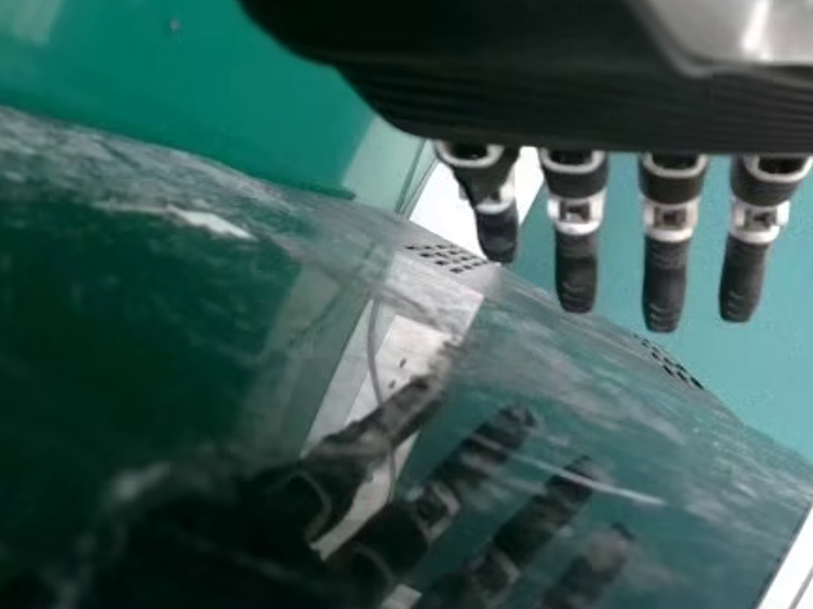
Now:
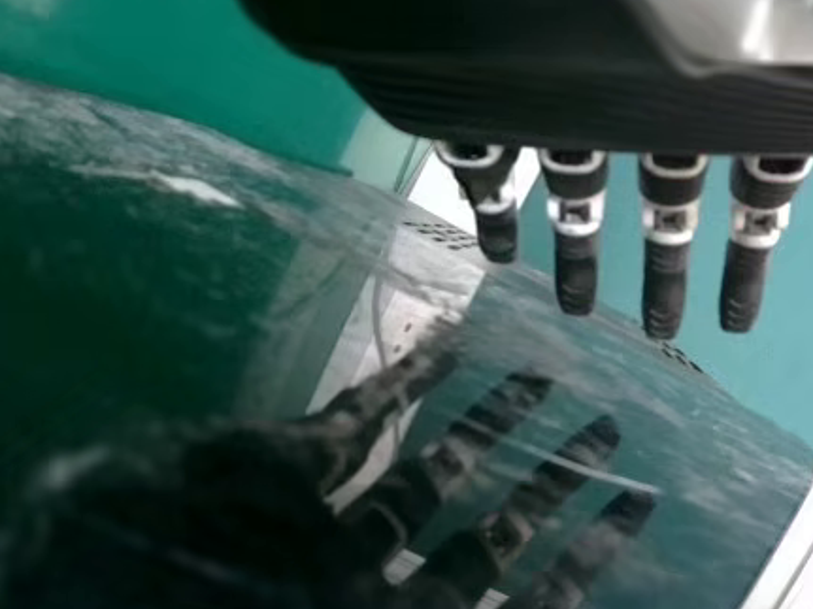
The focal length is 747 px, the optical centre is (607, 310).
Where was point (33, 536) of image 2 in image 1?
[107, 548]
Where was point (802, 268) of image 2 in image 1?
[799, 284]
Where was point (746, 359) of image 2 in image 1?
[745, 372]
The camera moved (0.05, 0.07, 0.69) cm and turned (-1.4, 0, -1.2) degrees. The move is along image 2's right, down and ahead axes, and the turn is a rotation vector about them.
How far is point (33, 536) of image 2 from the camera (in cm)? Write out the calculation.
In image 1: (107, 548)
Lens distortion: too large to triangulate
Depth ~ 3.5 cm
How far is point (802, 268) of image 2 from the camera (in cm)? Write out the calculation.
In image 1: (799, 284)
Lens distortion: small
Without the rotation = (799, 284) rotated by (1.4, 0, 1.2) degrees = (800, 270)
Parallax in x = 800 - 802 = -2 px, too small to triangulate
Depth ~ 71.3 cm
